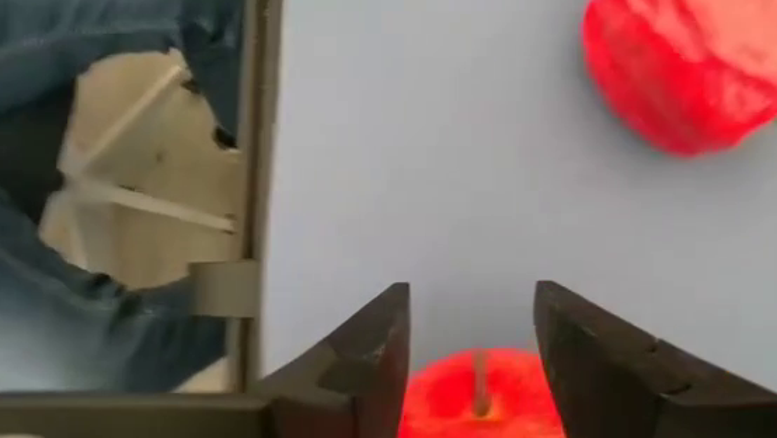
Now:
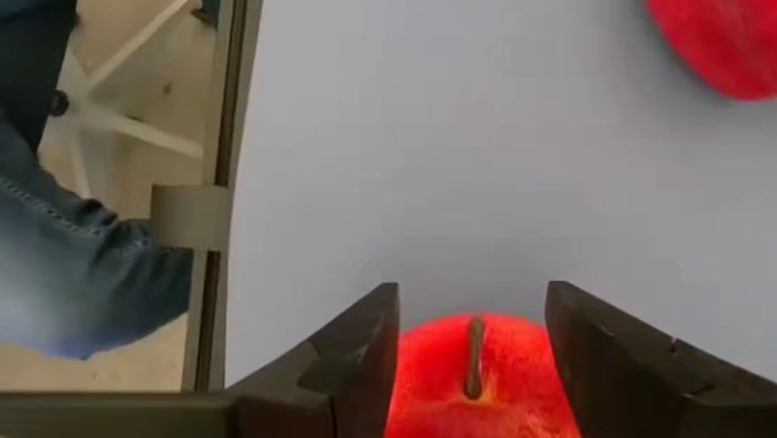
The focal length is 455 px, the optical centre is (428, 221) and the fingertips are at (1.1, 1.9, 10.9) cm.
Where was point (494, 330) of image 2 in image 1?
[495, 359]
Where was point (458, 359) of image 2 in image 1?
[466, 386]
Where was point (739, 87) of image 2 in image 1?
[672, 148]
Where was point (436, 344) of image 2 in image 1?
[447, 375]
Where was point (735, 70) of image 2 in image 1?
[667, 136]
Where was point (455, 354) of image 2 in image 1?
[463, 381]
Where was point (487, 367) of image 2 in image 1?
[491, 389]
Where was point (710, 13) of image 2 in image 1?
[641, 94]
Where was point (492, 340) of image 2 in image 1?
[494, 367]
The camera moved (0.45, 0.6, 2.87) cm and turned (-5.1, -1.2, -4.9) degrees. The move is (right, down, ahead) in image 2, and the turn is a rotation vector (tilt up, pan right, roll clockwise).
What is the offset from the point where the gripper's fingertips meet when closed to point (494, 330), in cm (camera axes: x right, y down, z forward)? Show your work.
Match in image 1: (495, 359)
Lens distortion: small
Corrected for the turn = (495, 359) rotated by (5.1, 1.2, 4.9) degrees = (493, 322)
Shift in y = 322 - 330 = -8 px, too small to triangulate
Estimated depth ~ 12.9 cm
Right of the camera = (x - centre x) * depth / focal length = (494 - 428) * 12.9 / 455 = 1.9 cm
Down from the camera = (y - centre y) * depth / focal length = (330 - 221) * 12.9 / 455 = 3.1 cm
Offset = (right, down, depth) - fingertips = (1.9, 3.1, 12.9) - (1.1, 1.9, 10.9) = (0.8, 1.2, 2.0) cm
Would the fingertips close on that exact spot? no
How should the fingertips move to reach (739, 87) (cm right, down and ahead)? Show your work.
Match in image 1: (672, 148)
Lens distortion: small
Corrected for the turn = (672, 148) rotated by (5.1, 1.2, 4.9) degrees = (696, 127)
Shift in x = 696 - 739 = -43 px
Pixels from centre = 696 - 428 = 268 px
Depth = (focal length * move right - pixels from centre * move ahead) / shift = (455 * 0.45 - 268 * 2.87) / (-43) = (204.75 - 769.16) / (-43) = -564.41 / (-43) = 13.1 cm
Right of the camera ~ 9.1 cm
Down from the camera ~ -3.9 cm
Offset = (right, down, depth) - fingertips = (9.1, -3.9, 13.1) - (1.1, 1.9, 10.9) = (8.0, -5.8, 2.2) cm
Would the fingertips close on that exact spot? no
